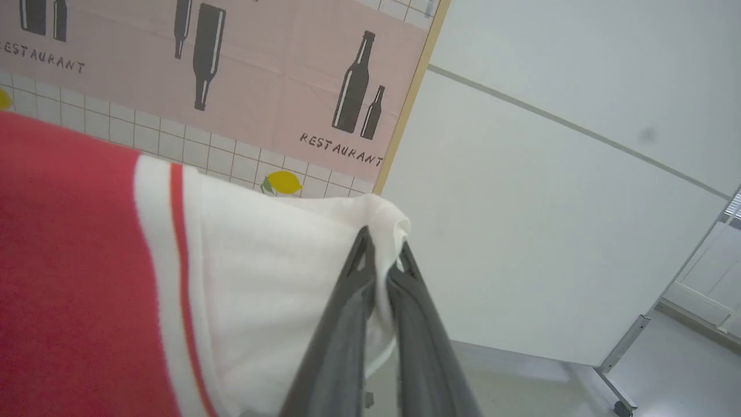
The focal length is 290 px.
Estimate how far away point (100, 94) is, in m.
0.526
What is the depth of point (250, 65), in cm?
52.3
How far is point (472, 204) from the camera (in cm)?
84.2
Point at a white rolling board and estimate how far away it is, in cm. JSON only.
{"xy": [559, 229], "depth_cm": 88.5}
